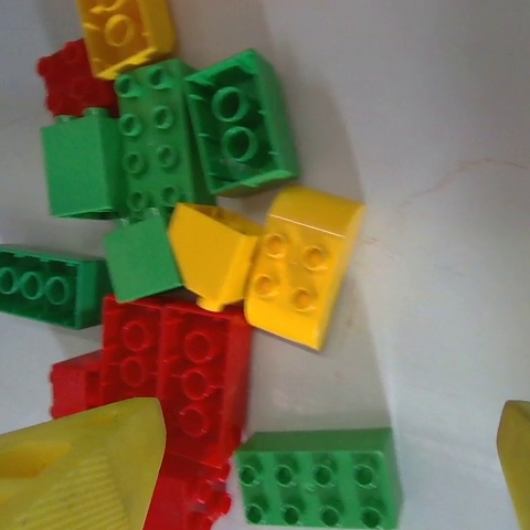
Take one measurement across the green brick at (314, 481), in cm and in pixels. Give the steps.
True size ≈ 6.4 cm
Endpoints: (238, 484), (398, 478)
Size in pixels = √((398 − 238)² + (484 − 478)²) = 160 px
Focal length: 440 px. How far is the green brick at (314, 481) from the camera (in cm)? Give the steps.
Distance = focal length × true size ÷ size in pixels = 440 × 6.4 ÷ 160 = 17.6 cm
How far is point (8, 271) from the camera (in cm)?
20.8
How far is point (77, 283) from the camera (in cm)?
20.0
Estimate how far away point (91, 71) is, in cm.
18.6
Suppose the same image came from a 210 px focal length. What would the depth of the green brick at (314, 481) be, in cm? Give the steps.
Distance = focal length × true size ÷ size in pixels = 210 × 6.4 ÷ 160 = 8.4 cm
